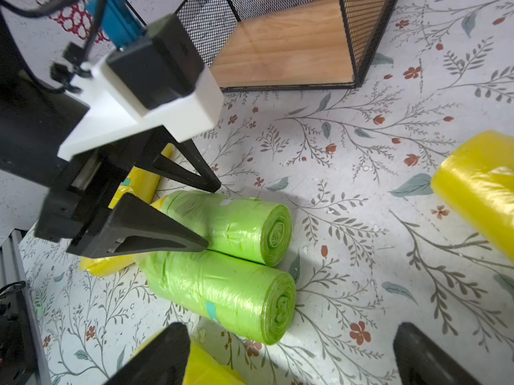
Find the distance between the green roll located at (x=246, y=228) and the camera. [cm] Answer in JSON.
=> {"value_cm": 18.6}
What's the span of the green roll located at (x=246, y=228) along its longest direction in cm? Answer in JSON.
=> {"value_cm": 13.4}
